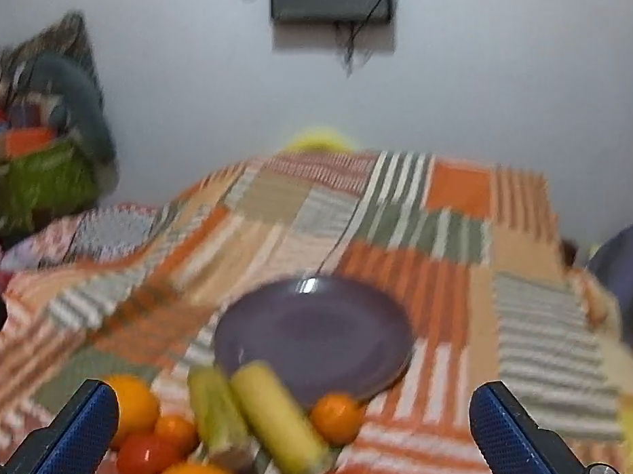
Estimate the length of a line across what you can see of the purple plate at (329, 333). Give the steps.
True span ≈ 19.0 cm
Edges: (214, 353), (411, 330)
Apparent span = √((411 − 214)² + (353 − 330)²) = 198 px
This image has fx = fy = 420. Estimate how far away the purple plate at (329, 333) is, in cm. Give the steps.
Depth = focal length × true span ÷ apparent span = 420 × 19.0 ÷ 198 = 40.3 cm
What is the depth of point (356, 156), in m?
0.763
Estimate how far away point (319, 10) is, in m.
1.140
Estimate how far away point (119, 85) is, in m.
1.482
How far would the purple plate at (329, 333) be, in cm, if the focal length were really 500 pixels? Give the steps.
Depth = focal length × true span ÷ apparent span = 500 × 19.0 ÷ 198 = 48.0 cm
